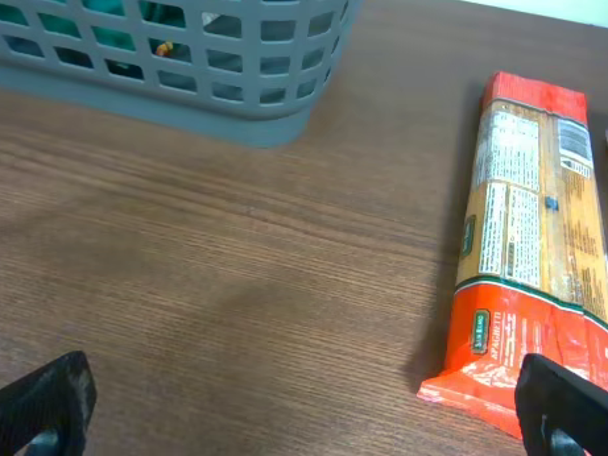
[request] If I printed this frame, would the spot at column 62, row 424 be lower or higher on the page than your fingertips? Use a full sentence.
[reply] In the frame, the spot at column 62, row 424 appears lower than the fingertips.
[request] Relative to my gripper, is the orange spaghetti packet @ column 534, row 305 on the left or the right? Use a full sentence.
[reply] To line up with the orange spaghetti packet @ column 534, row 305, the gripper must shift right.
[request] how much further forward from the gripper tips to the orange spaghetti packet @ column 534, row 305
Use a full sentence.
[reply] The remaining forward travel before the fingers are even with the orange spaghetti packet @ column 534, row 305 is 105 millimeters.
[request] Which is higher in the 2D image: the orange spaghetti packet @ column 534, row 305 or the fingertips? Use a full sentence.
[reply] In the 2D image, the orange spaghetti packet @ column 534, row 305 appears higher than the fingertips.
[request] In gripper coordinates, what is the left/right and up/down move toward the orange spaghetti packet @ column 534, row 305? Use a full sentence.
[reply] To line the gripper up with the orange spaghetti packet @ column 534, row 305 in its own frame, it should move 114 millimeters to the right and 58 millimeters down.
